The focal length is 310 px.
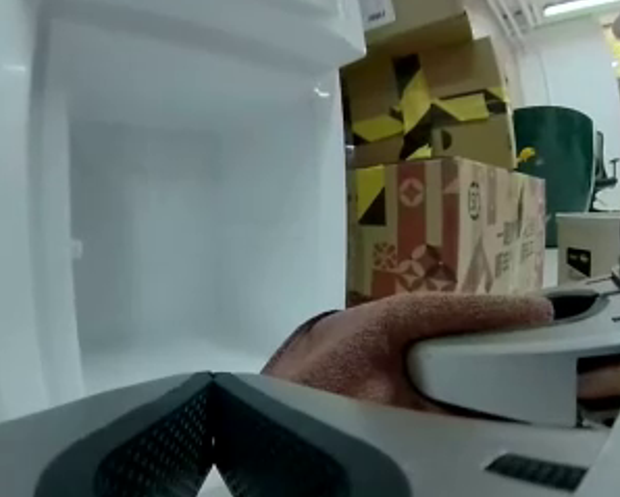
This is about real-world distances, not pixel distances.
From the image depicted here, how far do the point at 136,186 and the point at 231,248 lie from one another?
5.87 inches

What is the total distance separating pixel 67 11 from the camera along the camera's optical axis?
0.12 m

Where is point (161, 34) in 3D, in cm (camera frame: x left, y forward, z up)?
(9.5, 17.1, 15.1)

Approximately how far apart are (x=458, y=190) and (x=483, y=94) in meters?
0.28

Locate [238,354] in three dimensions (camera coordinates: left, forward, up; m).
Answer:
(0.094, 0.422, -0.150)

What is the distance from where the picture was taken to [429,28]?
461 mm

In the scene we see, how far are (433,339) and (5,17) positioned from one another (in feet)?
0.85

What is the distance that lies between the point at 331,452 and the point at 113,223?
13.26 inches

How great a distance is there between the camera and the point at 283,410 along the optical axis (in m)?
0.08

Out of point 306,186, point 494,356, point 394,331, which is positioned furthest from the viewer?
point 306,186

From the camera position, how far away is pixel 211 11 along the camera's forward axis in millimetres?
176

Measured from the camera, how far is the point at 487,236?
46.9 cm

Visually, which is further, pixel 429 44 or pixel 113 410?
pixel 429 44

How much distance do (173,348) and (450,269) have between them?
1.202 feet

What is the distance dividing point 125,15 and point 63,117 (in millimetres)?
82

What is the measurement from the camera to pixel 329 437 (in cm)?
7.1

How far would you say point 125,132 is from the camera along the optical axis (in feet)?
0.98

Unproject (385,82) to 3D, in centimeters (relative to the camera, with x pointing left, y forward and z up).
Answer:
(-16.2, 58.5, 32.0)

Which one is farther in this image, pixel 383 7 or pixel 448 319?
pixel 383 7

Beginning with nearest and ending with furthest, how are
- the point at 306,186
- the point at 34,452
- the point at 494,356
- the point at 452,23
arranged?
the point at 34,452 → the point at 494,356 → the point at 306,186 → the point at 452,23

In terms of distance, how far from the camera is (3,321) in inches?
3.98

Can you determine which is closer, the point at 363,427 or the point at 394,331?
the point at 363,427

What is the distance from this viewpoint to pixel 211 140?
1.248 ft
